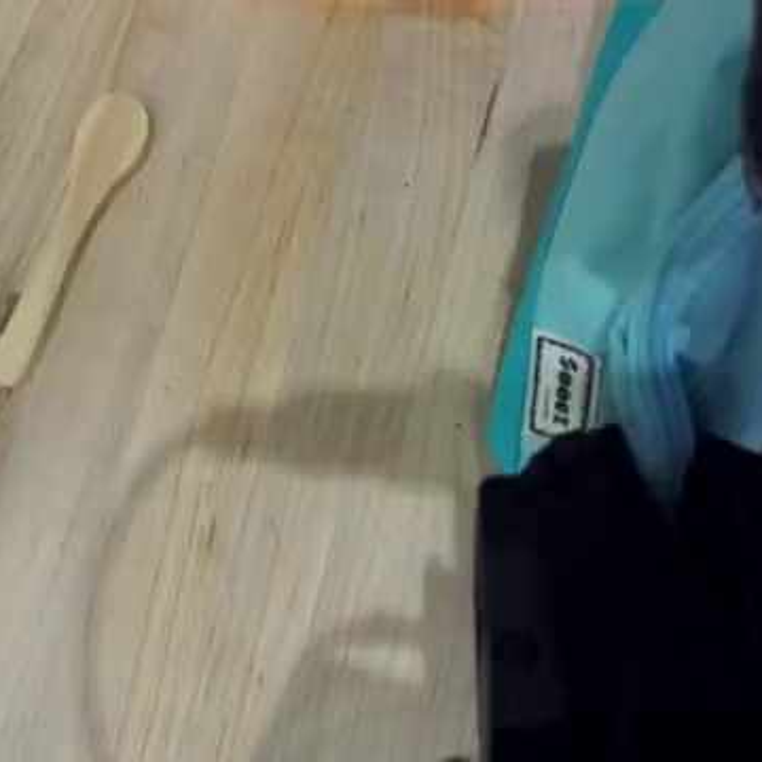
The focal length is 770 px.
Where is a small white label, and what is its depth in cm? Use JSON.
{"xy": [561, 405], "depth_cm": 20.4}
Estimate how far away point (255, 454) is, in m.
0.264
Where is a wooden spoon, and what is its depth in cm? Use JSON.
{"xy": [115, 125], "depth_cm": 27.7}
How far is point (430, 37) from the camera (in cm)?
28.3
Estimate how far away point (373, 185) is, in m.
0.276
